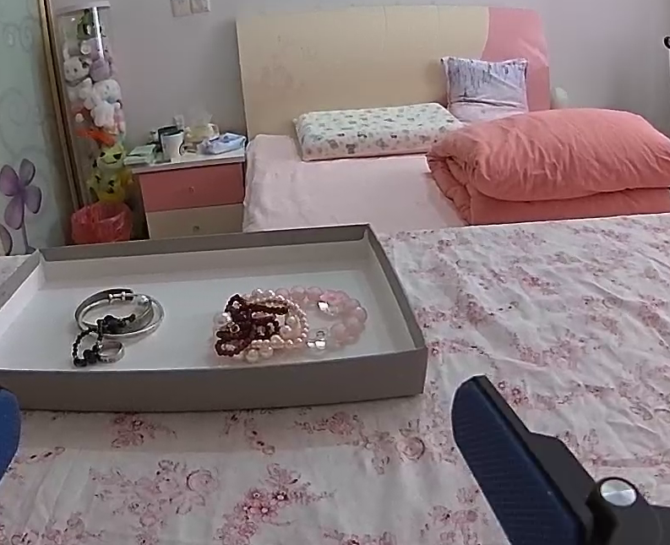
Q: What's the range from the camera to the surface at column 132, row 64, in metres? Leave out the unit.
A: 2.124
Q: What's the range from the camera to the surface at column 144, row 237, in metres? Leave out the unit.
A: 2.203
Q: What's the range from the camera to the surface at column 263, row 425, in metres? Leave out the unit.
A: 0.295
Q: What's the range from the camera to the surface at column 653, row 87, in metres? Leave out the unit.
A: 2.495
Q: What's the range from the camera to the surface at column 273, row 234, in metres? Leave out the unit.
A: 0.477
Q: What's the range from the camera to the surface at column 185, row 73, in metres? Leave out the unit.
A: 2.181
